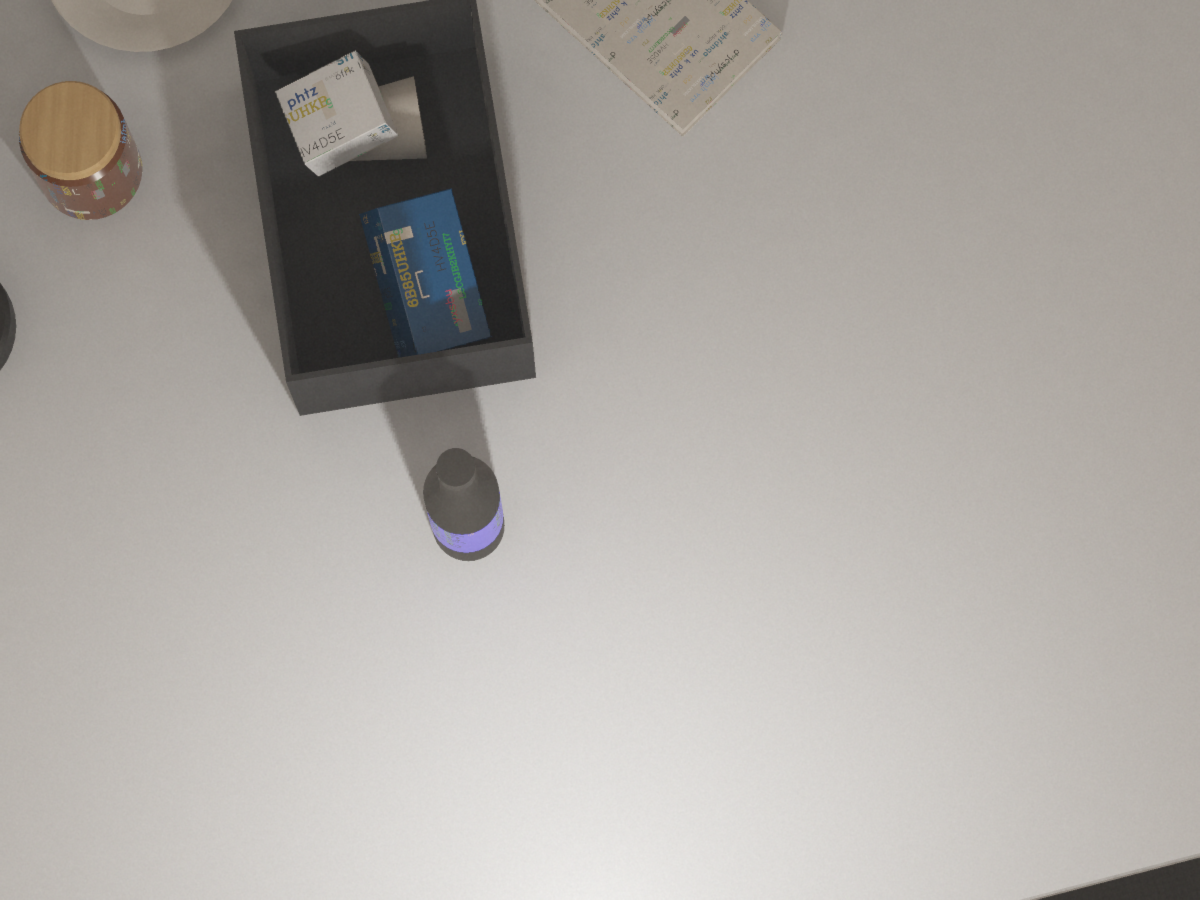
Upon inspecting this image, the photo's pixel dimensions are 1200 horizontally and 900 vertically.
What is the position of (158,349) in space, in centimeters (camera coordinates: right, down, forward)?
(-37.0, -8.4, 281.2)

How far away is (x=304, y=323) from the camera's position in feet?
9.230

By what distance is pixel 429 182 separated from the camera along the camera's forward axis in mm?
2839

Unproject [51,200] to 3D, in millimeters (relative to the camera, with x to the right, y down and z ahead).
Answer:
(-460, -209, 2810)

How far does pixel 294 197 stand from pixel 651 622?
0.472m

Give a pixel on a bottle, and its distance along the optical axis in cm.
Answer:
(464, 506), 260.9 cm

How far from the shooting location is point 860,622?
9.054 feet

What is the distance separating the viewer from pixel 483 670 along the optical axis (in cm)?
275.3

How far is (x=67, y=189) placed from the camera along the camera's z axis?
2.745 meters

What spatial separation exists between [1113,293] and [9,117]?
948 mm

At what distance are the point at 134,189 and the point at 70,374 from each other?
0.543 ft

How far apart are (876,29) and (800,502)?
41.9cm

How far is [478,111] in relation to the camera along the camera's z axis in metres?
2.853

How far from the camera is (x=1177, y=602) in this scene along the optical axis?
2.762 m

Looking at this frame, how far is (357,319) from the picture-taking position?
9.232 feet
